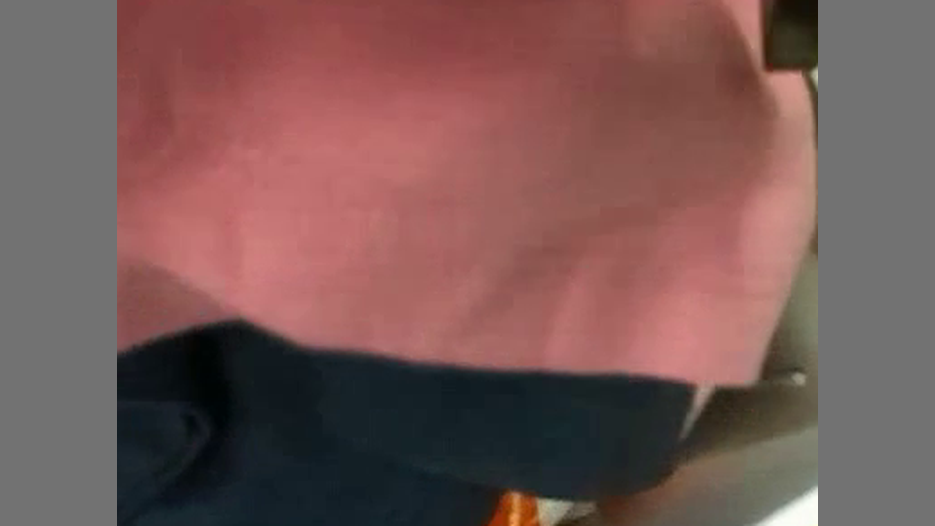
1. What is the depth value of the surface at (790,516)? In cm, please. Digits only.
22.5
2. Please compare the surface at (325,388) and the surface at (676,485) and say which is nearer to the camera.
surface at (325,388)
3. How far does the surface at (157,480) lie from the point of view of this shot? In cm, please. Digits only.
21.5
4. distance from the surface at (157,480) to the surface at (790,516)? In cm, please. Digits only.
10.3
